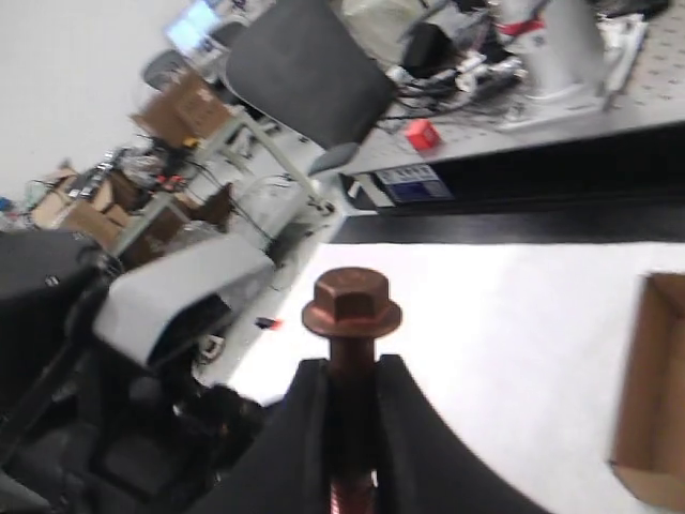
Tell me how far into the scene the copper bolt at [351, 310] sits, measured from the camera. Give it in millimeters. No need to be exact. Spell it out.
Ninety-seven millimetres
Tell me how far into the scene the spot at [29, 32] sits, measured from the camera. Give it in millimeters. No need to be exact. Spell it out.
Three thousand six hundred forty-eight millimetres
Tell me how far into the scene the spot at [330, 301] sits, measured from the camera. Give it in millimeters. No need to be exact. Spell it out.
Ninety-eight millimetres
Tell me how far into the scene the spot at [332, 310] sits, measured from the camera. Give it in millimeters. No need to be exact. Spell it out.
Ninety-eight millimetres
Tell me how far into the scene the spot at [290, 453] sits, measured from the camera. Give it in millimeters. No need to be exact. Spell it out.
Seventy-nine millimetres
Tell me how far into the scene the spot at [421, 423] sits, measured from the camera. Give it in millimeters. No need to be exact. Spell it out.
Eighty-six millimetres
What distance separates the spot at [483, 217] from the camera? Give it in millimeters. No need to be exact. Spell it out.
Five hundred fifty-eight millimetres
Along the viewing direction, how far away is the spot at [323, 250]? Give it in millimeters. No need to be exact. Spell it out.
Six hundred ninety-eight millimetres
